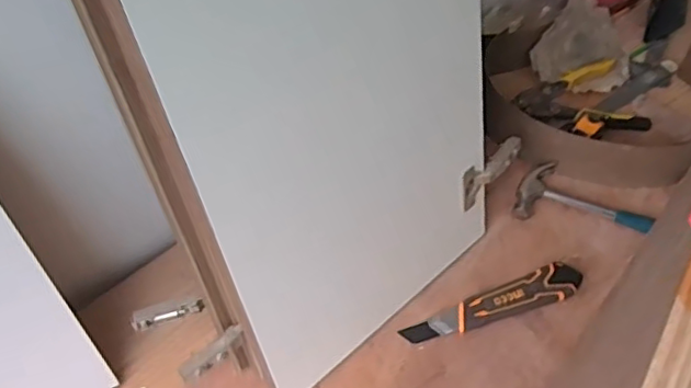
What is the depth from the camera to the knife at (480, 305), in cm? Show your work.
Edge pixels: (405, 339), (580, 272)
True span parallel to the image plane ≈ 22.8 cm
Span in pixels = √((580 - 405)² + (339 - 272)²) = 187 px
Focal length ≈ 650 px
Depth = focal length · true span / span in pixels = 650 · 22.8 / 187 = 79.3 cm
